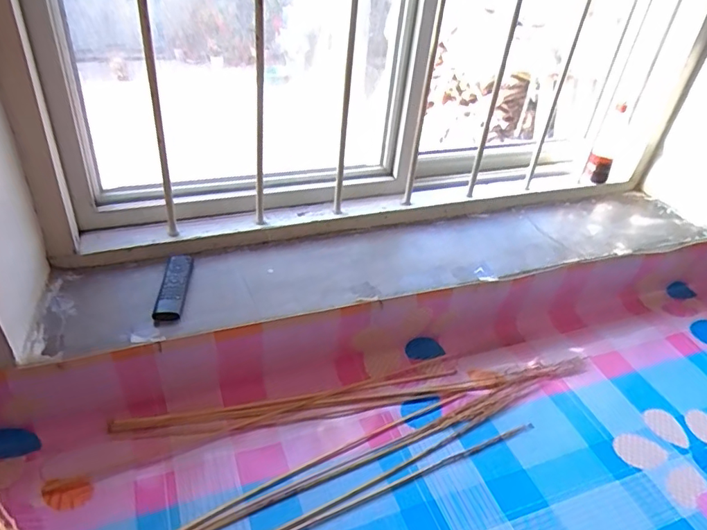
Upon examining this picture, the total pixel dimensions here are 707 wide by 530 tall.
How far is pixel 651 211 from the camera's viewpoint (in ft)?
4.001

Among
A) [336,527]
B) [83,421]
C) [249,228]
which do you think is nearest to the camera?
[336,527]

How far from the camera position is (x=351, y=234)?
1061mm

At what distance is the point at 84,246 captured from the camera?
92.7 cm

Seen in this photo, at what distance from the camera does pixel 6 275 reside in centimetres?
85.9

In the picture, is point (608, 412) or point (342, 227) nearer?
point (608, 412)

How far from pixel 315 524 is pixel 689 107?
1.156 metres

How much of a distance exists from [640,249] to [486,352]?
1.334 feet

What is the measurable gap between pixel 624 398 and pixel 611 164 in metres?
0.569

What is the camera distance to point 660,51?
108.1 cm

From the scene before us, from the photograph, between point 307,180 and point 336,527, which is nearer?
point 336,527

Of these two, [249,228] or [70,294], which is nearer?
[70,294]

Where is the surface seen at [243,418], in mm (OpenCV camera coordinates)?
(-184, 257, 857)

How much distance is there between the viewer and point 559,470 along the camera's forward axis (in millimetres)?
828

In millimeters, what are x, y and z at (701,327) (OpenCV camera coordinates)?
(744, 134, 1094)

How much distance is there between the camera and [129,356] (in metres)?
0.780

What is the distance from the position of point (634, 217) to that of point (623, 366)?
39.3 cm

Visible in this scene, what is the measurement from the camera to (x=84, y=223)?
1.004 m

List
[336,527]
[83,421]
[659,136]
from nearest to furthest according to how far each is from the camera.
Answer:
[336,527] → [83,421] → [659,136]

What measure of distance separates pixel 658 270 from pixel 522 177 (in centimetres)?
36.1

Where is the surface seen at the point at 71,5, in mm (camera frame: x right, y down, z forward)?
(-457, -421, 830)

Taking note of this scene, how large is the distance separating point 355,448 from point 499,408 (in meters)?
0.270

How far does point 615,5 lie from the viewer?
1.046m
